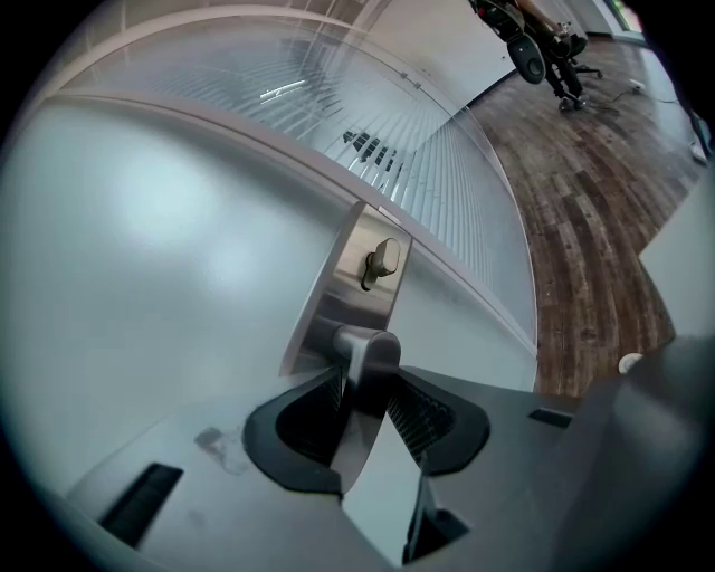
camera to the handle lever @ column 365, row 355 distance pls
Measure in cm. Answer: 8.0 cm
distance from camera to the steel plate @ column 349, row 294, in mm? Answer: 121 mm
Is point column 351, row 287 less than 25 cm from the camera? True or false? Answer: true
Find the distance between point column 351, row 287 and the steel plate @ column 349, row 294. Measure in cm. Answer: 0.5 cm
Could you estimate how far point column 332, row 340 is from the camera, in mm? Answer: 116 mm
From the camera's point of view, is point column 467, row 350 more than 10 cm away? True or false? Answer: true
